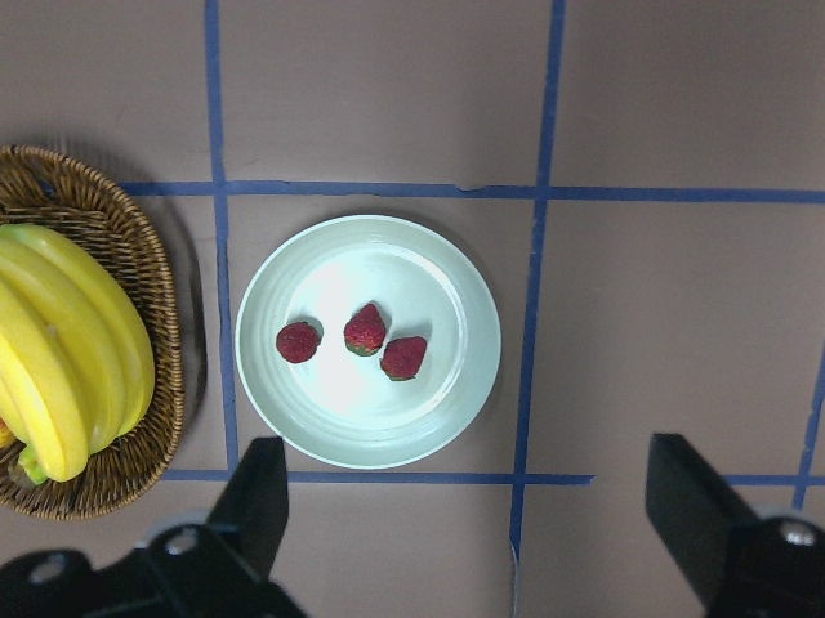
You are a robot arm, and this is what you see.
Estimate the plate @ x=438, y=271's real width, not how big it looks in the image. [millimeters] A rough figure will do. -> 197 millimetres
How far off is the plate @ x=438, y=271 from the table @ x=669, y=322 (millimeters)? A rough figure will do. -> 186 millimetres
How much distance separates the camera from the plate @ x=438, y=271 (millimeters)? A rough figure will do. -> 446 millimetres
